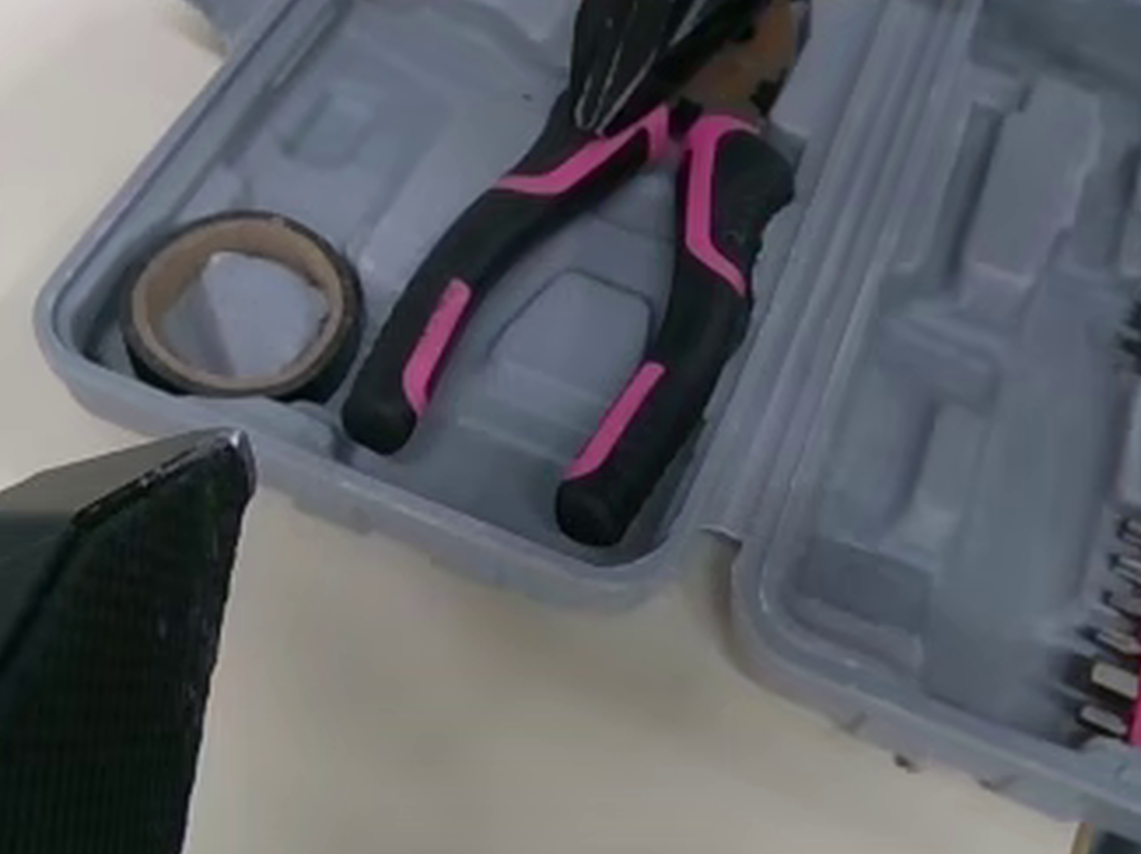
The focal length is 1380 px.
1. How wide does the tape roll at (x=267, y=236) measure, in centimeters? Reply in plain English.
The span of the tape roll at (x=267, y=236) from edge to edge is 4.2 centimetres.
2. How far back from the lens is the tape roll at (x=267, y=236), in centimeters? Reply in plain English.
The range from the camera to the tape roll at (x=267, y=236) is 26.1 centimetres.
